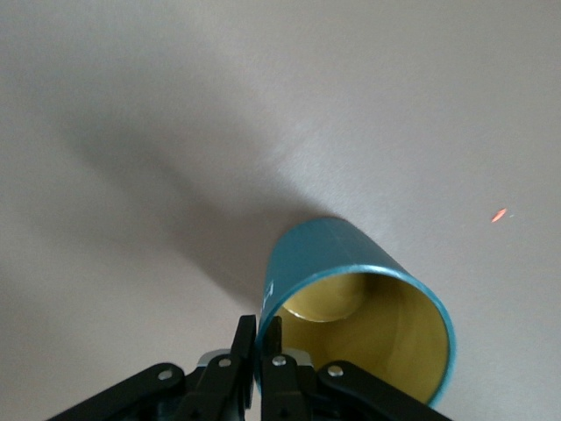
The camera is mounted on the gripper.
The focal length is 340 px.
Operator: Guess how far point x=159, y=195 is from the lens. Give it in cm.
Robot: 20.7 cm.
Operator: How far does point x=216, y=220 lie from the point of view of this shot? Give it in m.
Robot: 0.213 m.
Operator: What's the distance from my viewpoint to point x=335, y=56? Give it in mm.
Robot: 204 mm.
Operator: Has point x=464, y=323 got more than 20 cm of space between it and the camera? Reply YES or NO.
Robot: YES.
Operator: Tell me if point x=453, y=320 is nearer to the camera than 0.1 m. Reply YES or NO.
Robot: NO.
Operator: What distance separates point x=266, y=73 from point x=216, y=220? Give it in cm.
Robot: 9.4 cm.
